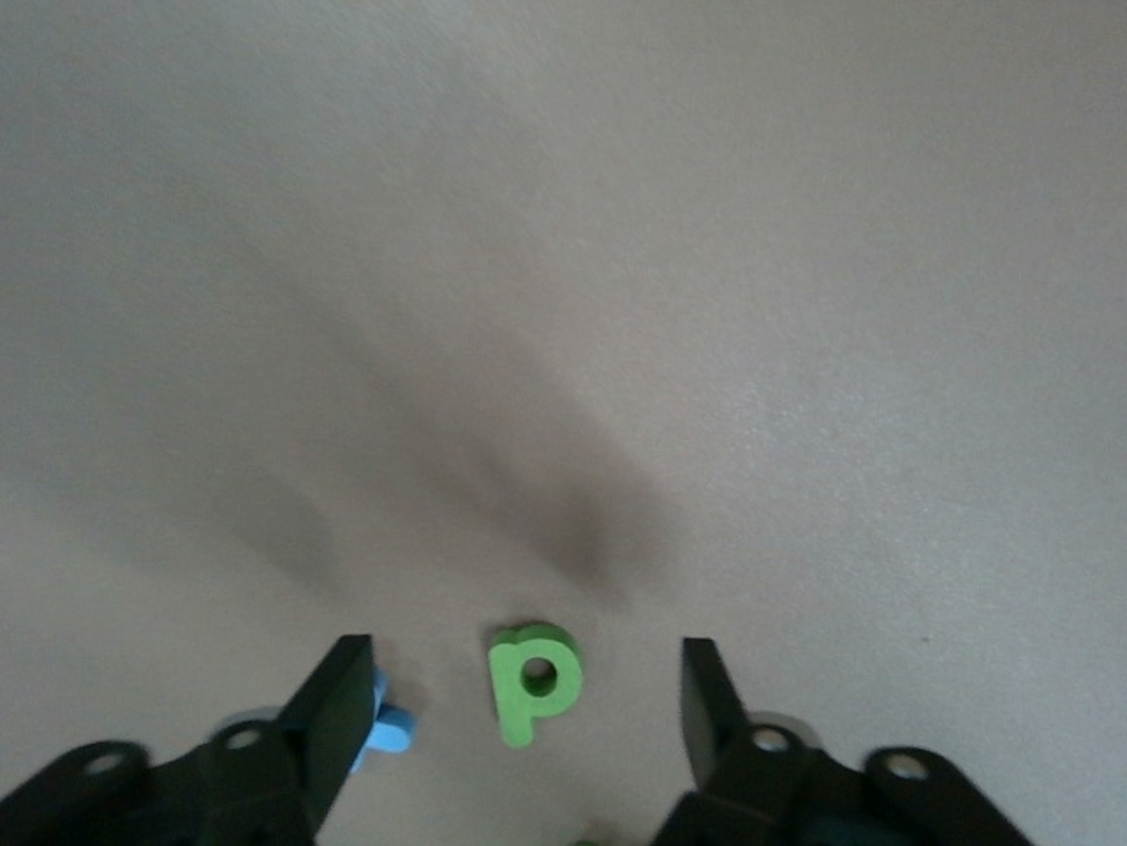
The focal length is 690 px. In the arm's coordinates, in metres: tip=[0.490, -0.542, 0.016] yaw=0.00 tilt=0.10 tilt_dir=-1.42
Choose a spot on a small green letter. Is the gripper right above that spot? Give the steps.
Small green letter: at (525, 697)
Where the gripper would land: (529, 652)
Gap right in the picture ≈ -0.001 m
Gap up in the picture ≈ -0.013 m
Picture right, in the arm's axes = (cos(yaw), sin(yaw)) = (cos(0.00), sin(0.00)) = (1.000, 0.000)
Picture up, in the arm's axes = (-sin(yaw), cos(yaw)) = (0.000, 1.000)
Move = gap right × picture right + gap up × picture up = -0.001 × (1.000, 0.000) + (-0.013) × (0.000, 1.000) = (-0.001, -0.013) m
Goal = tip + move = (0.490, -0.542) + (-0.001, -0.013) = (0.489, -0.555) m
Length of the move = √((-0.001)² + (-0.013)²) = 0.013 m
Lined up (within 0.02 m)? 0.013 < 0.02, so yes
